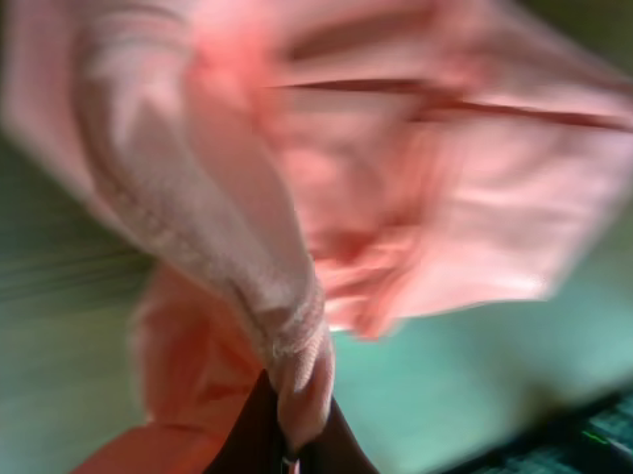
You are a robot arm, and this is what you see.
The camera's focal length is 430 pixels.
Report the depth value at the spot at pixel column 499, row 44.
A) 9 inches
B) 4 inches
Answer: A) 9 inches
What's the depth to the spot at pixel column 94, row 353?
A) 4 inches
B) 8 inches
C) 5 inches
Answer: B) 8 inches
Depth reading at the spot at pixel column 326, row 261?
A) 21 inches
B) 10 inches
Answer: B) 10 inches
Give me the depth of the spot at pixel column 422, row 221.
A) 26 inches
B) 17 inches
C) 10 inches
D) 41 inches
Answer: C) 10 inches
